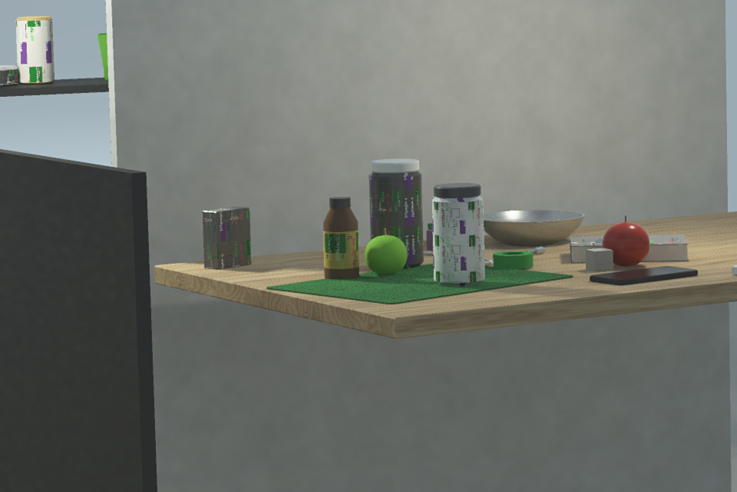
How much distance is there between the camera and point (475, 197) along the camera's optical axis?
4.19 m

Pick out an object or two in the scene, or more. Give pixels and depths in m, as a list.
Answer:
- bowl (531, 226): 4.598 m
- bottle (341, 241): 4.290 m

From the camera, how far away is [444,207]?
4.18 metres

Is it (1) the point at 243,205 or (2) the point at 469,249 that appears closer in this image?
(2) the point at 469,249

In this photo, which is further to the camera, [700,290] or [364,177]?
[364,177]

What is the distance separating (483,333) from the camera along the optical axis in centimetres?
494.5

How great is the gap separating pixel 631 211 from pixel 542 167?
193 millimetres

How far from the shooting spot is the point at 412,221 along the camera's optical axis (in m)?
4.39

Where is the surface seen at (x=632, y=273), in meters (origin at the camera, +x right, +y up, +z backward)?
(0.365, -0.038, -4.234)

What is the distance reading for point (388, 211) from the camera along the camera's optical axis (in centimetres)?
438.4

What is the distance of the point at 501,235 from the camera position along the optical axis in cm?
463.0

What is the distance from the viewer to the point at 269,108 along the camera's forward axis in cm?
471.4

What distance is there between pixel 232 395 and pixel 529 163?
640mm

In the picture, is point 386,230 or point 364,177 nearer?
point 386,230

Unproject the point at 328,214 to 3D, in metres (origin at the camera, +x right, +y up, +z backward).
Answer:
(-0.056, 0.044, -4.301)

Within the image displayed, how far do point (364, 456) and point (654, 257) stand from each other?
682mm

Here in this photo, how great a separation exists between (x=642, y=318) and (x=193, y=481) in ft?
2.82

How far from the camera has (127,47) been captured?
15.047 feet
